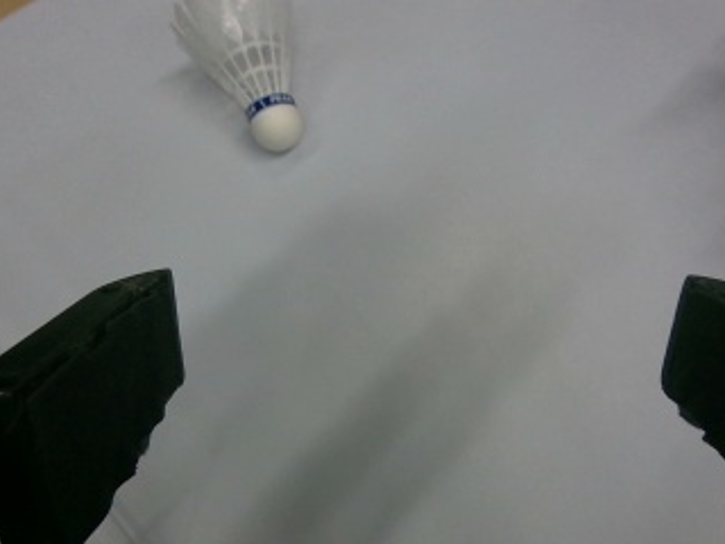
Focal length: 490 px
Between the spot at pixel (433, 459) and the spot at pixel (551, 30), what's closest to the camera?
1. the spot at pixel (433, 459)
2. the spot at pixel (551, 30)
1

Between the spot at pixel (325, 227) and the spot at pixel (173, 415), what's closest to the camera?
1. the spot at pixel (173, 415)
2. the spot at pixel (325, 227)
1

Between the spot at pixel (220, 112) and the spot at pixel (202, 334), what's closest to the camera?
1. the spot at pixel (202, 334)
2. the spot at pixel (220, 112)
1

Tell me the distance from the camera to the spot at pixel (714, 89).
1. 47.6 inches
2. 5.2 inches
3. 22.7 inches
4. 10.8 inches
4

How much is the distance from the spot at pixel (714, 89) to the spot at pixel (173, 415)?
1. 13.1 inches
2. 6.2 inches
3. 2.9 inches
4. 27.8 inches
1

